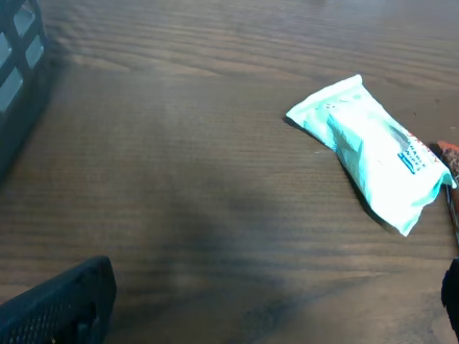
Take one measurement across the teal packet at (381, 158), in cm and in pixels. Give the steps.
Real span ≈ 11.7 cm
Edges: (318, 92), (425, 204)
Apparent span = √((425 − 318)² + (204 − 92)²) = 155 px
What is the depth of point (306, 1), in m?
0.40
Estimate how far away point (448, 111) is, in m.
0.33
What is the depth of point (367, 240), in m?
0.23
